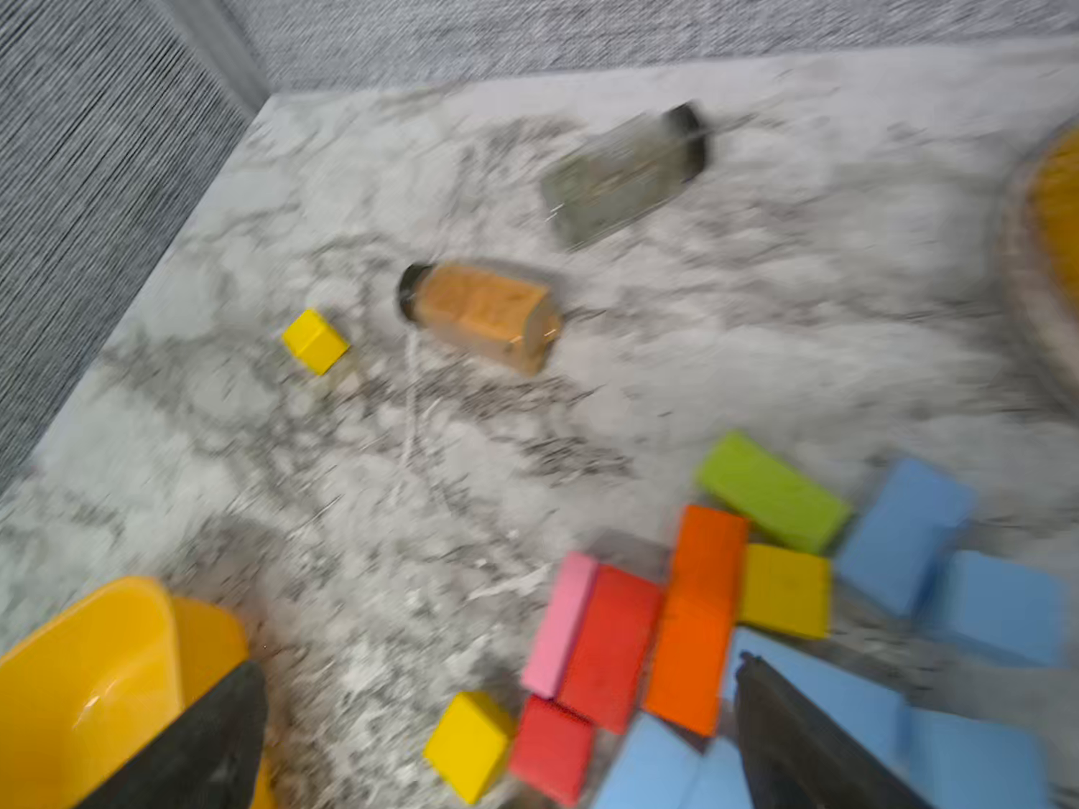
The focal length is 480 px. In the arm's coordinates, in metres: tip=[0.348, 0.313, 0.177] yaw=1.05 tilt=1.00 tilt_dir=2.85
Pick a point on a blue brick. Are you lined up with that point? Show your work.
Blue brick: at (976, 764)
Going straight down, the gripper lands at: (606, 696)
Gap right in the picture: about 0.126 m
Gap up in the picture: about -0.017 m
Picture right, in the arm's axes = (cos(yaw), sin(yaw)) = (cos(1.05), sin(1.05)) = (0.498, 0.867)
Picture up, in the arm's axes = (-sin(yaw), cos(yaw)) = (-0.867, 0.498)
Move = gap right * picture right + gap up * picture up = 0.126 * (0.498, 0.867) + (-0.017) * (-0.867, 0.498) = (0.077, 0.101) m
Target = tip + move = (0.348, 0.313) + (0.077, 0.101) = (0.425, 0.414) m
Length of the move = sqrt(0.077^2 + 0.101^2) = 0.127 m
Lined up (within 0.02 m)? 0.127 >= 0.02, so no
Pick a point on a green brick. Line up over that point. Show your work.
Green brick: at (794, 510)
Going straight down, the gripper lands at: (606, 696)
Gap right in the picture: about 0.093 m
Gap up in the picture: about 0.073 m
Picture right, in the arm's axes = (cos(yaw), sin(yaw)) = (cos(1.05), sin(1.05)) = (0.498, 0.867)
Picture up, in the arm's axes = (-sin(yaw), cos(yaw)) = (-0.867, 0.498)
Move = gap right * picture right + gap up * picture up = 0.093 * (0.498, 0.867) + 0.073 * (-0.867, 0.498) = (-0.017, 0.117) m
Target = tip + move = (0.348, 0.313) + (-0.017, 0.117) = (0.331, 0.430) m
Length of the move = sqrt((-0.017)^2 + 0.117^2) = 0.118 m
Lined up before the move (within 0.02 m)? 0.118 >= 0.02, so no
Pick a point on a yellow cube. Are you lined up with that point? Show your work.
Yellow cube: at (469, 746)
Going straight down, the gripper lands at: (606, 696)
Gap right in the picture: about -0.062 m
Gap up in the picture: about -0.018 m
Picture right, in the arm's axes = (cos(yaw), sin(yaw)) = (cos(1.05), sin(1.05)) = (0.498, 0.867)
Picture up, in the arm's axes = (-sin(yaw), cos(yaw)) = (-0.867, 0.498)
Move = gap right * picture right + gap up * picture up = -0.062 * (0.498, 0.867) + (-0.018) * (-0.867, 0.498) = (-0.015, -0.063) m
Target = tip + move = (0.348, 0.313) + (-0.015, -0.063) = (0.333, 0.250) m
Length of the move = sqrt((-0.015)^2 + (-0.063)^2) = 0.065 m
Lined up (within 0.02 m)? 0.065 >= 0.02, so no
